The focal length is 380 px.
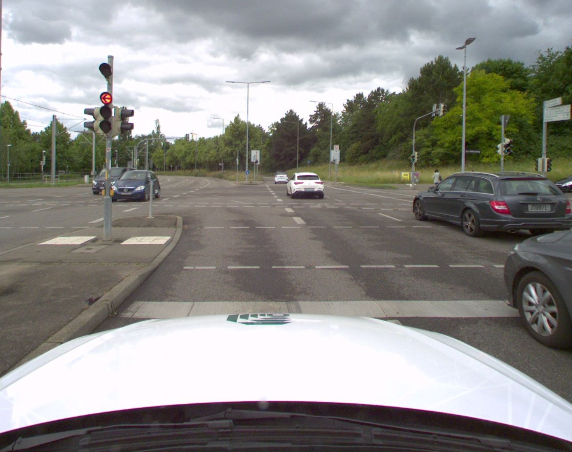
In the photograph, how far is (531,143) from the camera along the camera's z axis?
47200 millimetres

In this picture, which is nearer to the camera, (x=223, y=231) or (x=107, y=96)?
(x=107, y=96)

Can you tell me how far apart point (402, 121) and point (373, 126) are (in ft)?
46.3

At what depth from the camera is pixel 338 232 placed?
9474mm

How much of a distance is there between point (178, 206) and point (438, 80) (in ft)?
150

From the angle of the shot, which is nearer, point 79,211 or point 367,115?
point 79,211

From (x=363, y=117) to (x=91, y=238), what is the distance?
6698cm

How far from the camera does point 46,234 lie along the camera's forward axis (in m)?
8.87

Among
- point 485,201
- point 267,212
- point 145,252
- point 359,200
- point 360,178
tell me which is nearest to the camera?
point 145,252

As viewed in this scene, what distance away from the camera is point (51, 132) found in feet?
212

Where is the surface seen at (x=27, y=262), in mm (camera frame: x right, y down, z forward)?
(-4262, 591, 6122)

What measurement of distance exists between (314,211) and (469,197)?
5.73 meters

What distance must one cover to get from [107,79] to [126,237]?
3.39 meters

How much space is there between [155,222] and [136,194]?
9.52 meters

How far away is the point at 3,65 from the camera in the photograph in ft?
13.2

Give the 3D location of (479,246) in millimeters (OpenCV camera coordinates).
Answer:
(3705, 336, 7951)

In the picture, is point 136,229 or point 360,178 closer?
point 136,229

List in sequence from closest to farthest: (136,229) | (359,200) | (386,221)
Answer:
(136,229) < (386,221) < (359,200)

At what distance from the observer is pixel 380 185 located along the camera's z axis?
35324 mm

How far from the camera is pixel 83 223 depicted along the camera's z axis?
35.2 feet

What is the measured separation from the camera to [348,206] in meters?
15.8

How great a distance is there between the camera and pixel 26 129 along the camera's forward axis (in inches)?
2261

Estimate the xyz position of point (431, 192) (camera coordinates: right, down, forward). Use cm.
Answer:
(403, -98, 1115)
